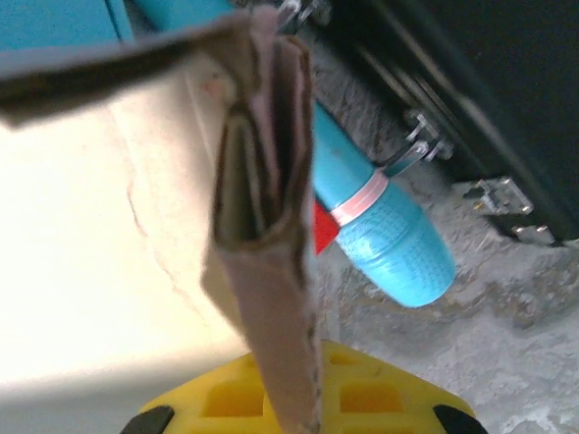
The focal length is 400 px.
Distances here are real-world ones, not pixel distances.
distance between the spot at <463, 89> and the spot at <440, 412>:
0.157 m
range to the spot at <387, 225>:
0.185 m
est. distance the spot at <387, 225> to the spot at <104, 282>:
0.125 m
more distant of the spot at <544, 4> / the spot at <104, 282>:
the spot at <544, 4>
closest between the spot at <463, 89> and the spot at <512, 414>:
the spot at <463, 89>
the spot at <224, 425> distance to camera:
0.060 m
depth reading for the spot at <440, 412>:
0.061 m
